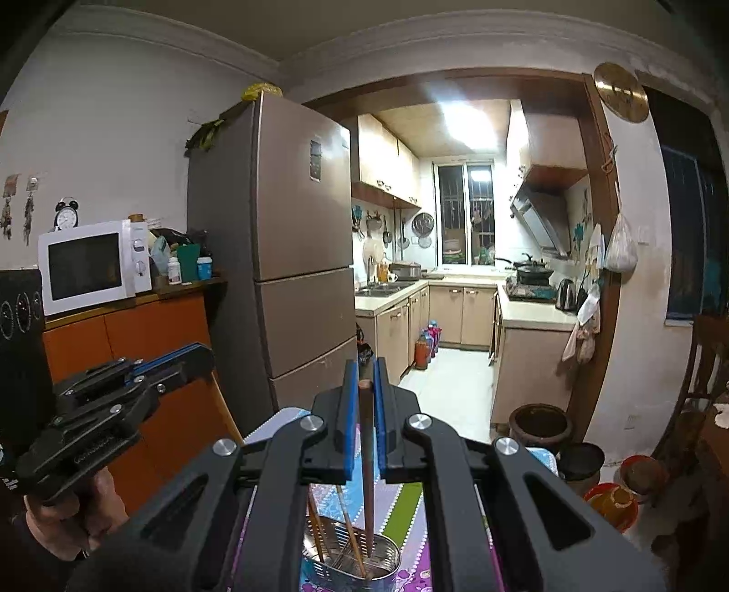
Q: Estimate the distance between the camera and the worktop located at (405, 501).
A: around 44.8 centimeters
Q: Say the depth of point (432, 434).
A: around 7.2 centimeters
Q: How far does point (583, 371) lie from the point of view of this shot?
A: around 117.4 centimeters
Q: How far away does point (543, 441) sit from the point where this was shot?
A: around 105.0 centimeters
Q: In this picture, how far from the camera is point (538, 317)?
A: around 141.8 centimeters
